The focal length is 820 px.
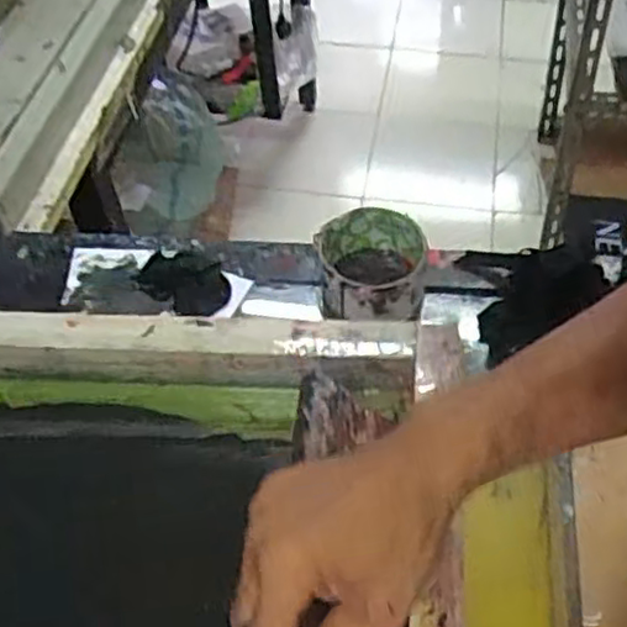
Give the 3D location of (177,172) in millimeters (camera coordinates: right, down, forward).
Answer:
(-246, -259, 1551)

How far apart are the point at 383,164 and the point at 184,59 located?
23.88 inches

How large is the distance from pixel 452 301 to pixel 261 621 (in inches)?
13.51

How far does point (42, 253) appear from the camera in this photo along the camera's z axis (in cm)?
66.6

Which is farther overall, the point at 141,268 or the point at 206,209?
the point at 206,209

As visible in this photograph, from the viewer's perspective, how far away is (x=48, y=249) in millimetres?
667

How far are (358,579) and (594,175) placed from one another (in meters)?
1.60

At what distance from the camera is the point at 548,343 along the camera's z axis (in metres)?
0.40

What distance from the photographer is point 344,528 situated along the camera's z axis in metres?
0.35

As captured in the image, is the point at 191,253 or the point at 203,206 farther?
the point at 203,206

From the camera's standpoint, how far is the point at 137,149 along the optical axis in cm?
146.7

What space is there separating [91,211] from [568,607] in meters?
0.66

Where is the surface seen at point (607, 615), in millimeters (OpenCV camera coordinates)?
(178, 182, 470)

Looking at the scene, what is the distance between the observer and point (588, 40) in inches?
48.62

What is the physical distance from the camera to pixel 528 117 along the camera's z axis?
1.91 m

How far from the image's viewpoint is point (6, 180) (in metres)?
0.77

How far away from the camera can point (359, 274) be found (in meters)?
0.65

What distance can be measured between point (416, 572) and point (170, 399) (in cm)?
25.7

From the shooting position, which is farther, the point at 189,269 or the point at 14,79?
the point at 14,79

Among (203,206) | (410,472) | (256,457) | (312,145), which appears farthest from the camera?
(312,145)

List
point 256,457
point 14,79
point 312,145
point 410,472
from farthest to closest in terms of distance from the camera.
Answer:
1. point 312,145
2. point 14,79
3. point 256,457
4. point 410,472

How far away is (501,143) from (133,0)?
1.11 metres

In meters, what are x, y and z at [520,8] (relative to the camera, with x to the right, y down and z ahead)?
(0.545, -0.799, 2.127)
